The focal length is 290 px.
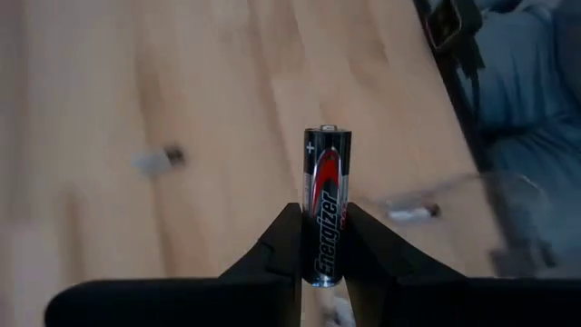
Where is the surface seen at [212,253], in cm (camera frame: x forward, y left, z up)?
(27.9, 7.6, -8.3)

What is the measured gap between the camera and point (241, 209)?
290 mm

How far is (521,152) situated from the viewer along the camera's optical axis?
325mm

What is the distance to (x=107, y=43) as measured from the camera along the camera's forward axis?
32.3 centimetres

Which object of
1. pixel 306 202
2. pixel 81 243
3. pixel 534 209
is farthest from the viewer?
pixel 534 209

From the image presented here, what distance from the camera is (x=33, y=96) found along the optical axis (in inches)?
11.96

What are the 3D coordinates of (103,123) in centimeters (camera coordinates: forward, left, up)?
(30.2, 19.6, 4.4)

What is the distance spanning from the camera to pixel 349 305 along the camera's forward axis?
0.877 ft

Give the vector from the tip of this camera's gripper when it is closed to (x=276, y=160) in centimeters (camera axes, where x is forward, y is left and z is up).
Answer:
(19.4, 2.7, 2.5)

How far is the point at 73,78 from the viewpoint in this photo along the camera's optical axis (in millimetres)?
311

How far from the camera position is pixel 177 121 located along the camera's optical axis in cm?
30.7

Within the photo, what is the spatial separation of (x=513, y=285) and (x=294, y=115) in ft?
0.956

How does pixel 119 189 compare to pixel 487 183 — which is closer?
pixel 119 189

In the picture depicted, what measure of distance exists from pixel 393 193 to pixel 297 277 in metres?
0.263

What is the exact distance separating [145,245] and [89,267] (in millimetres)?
53

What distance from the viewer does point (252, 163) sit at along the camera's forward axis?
30.2 cm

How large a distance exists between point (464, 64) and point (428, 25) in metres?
0.070

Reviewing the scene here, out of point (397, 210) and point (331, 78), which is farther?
point (331, 78)

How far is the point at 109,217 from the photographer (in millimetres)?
281

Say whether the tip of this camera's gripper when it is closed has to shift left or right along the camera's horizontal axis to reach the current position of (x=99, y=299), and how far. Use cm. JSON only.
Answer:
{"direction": "left", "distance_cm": 3.3}

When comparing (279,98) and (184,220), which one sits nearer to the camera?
(184,220)

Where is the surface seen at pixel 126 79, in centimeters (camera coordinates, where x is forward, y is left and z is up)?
(31.4, 17.9, 9.3)

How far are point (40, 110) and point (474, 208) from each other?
46.3 centimetres

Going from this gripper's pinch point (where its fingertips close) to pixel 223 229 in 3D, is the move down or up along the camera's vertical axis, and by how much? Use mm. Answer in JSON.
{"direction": "down", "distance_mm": 42}

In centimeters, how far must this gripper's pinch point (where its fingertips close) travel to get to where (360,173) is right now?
20.6

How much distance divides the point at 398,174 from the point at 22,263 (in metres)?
0.371

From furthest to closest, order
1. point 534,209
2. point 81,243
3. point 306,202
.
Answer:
point 534,209
point 81,243
point 306,202
